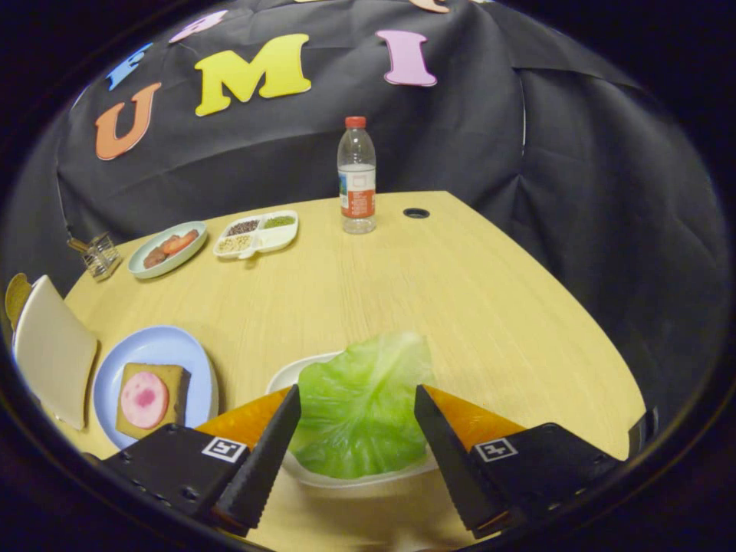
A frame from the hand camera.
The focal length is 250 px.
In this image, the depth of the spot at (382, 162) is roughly 0.70m.
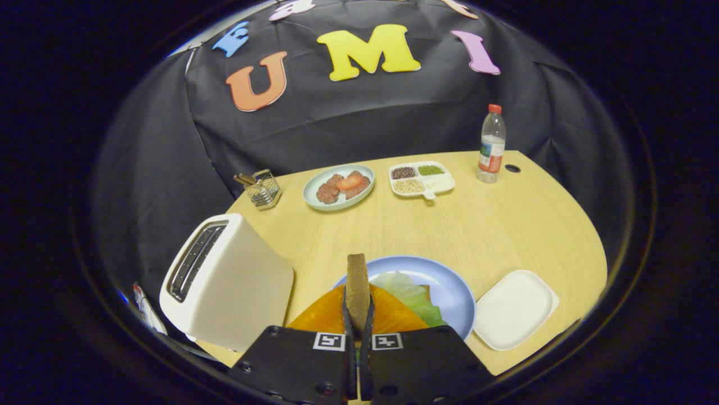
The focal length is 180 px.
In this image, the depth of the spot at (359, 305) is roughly 0.10m.
